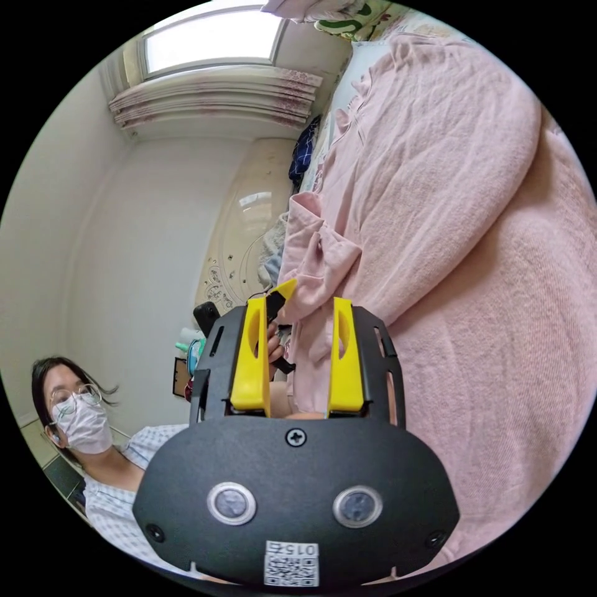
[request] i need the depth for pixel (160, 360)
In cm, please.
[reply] 183.7 centimetres.
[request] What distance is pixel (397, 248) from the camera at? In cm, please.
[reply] 19.6 centimetres.
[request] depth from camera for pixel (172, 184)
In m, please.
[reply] 1.967 metres.
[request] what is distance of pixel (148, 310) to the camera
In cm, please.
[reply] 185.1 centimetres.
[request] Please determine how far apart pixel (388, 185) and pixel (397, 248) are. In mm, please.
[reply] 114 millimetres.
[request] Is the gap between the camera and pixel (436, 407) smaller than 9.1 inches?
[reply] Yes.
